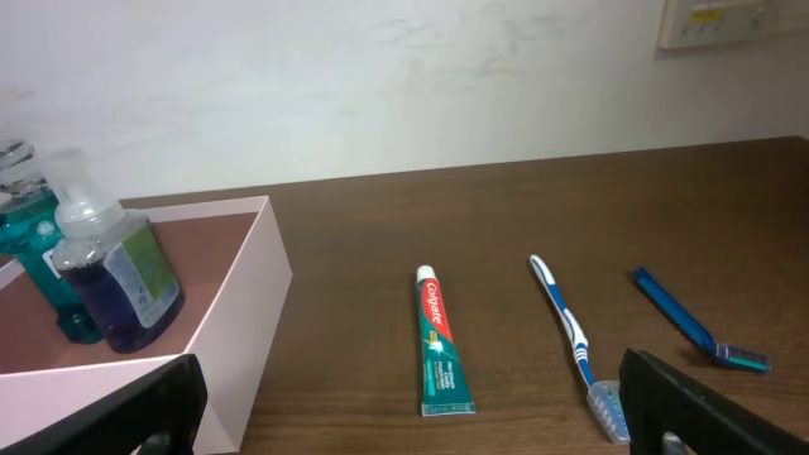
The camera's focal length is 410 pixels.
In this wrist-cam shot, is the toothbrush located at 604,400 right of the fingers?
Yep.
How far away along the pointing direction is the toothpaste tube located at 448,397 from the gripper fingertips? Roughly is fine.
13 centimeters.
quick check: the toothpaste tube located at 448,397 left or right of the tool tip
Easy: right.
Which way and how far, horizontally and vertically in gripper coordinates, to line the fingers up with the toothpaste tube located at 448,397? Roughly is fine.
You'd move 3 centimeters right and 14 centimeters down.
